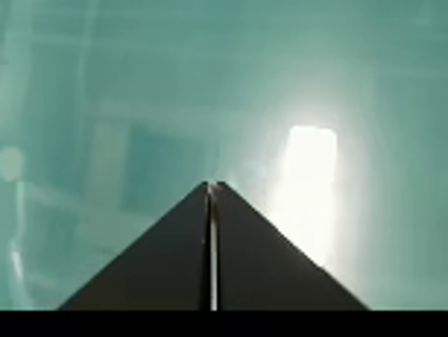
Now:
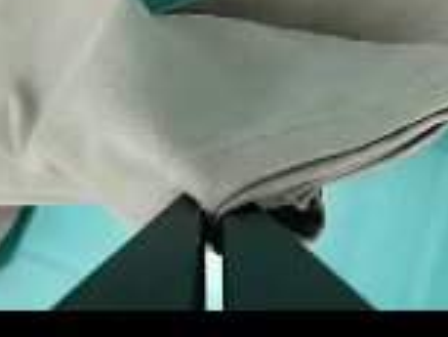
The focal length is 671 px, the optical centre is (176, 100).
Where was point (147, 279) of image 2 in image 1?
on the gripper
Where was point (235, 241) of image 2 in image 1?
on the gripper
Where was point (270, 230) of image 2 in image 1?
on the gripper
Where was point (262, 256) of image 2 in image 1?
on the gripper
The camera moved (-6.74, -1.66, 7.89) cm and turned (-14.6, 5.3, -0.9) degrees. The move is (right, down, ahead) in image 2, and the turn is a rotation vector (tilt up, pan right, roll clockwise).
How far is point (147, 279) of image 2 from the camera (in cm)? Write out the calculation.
In image 1: it moves with the camera, so can't triangulate
Estimated depth: about 11.3 cm
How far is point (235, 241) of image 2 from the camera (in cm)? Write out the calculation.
In image 1: it moves with the camera, so can't triangulate
Estimated depth: about 13.6 cm
